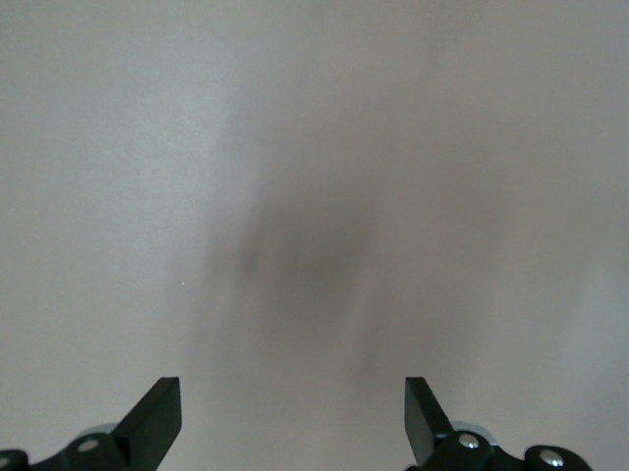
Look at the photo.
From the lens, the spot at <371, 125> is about 30.9 centimeters away.
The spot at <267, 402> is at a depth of 32.4 centimeters.
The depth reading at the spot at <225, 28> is 27.6 centimeters.
